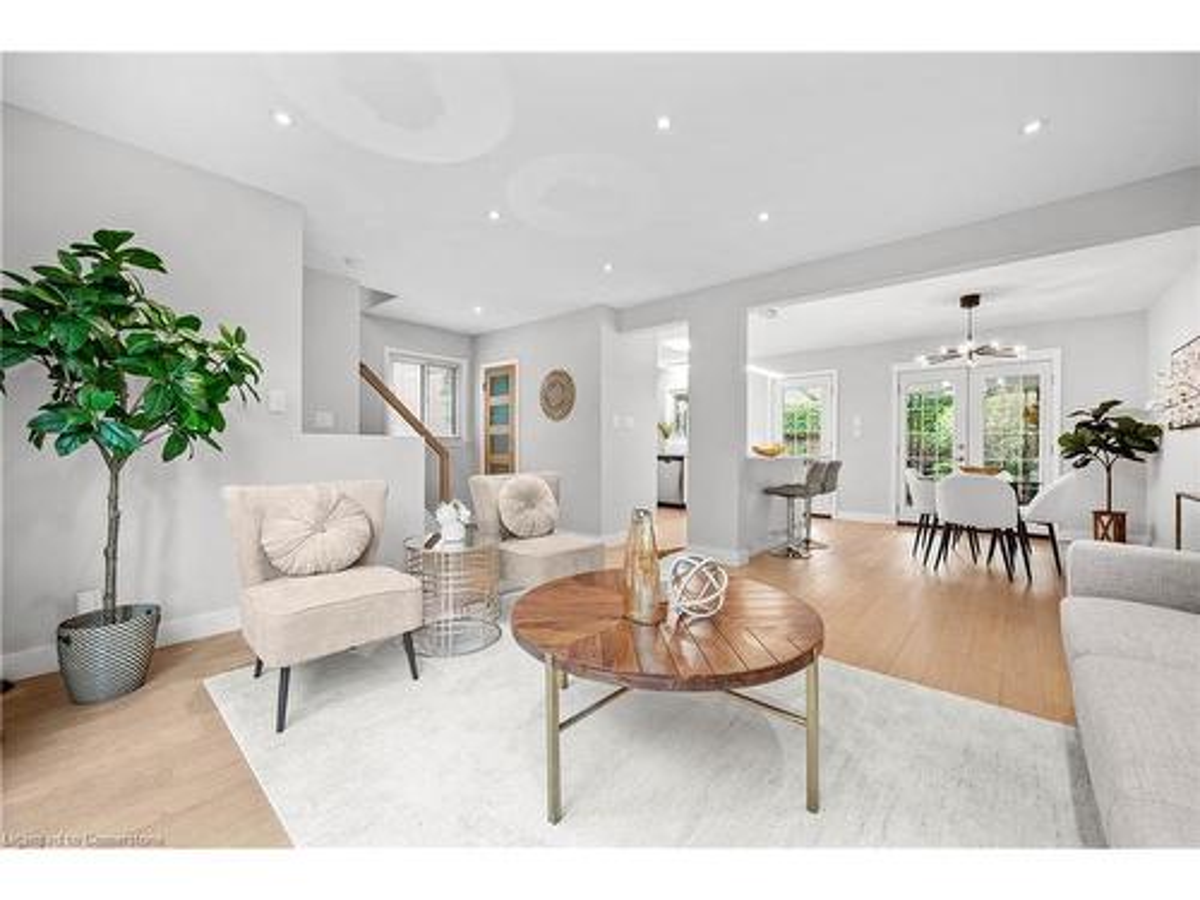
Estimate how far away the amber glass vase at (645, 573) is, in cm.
157.1
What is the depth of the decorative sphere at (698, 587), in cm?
160.9
